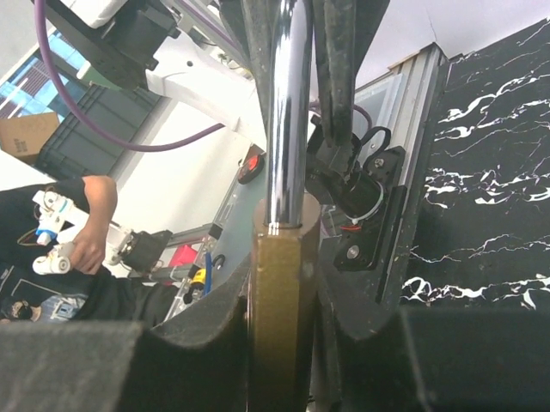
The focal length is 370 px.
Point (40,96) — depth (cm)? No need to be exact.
225 centimeters
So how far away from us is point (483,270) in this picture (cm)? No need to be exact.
34 centimeters
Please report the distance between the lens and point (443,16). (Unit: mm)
578 millimeters
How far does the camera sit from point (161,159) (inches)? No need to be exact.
92 inches
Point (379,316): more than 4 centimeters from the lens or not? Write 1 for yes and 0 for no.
1
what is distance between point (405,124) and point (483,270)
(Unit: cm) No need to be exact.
30 centimeters
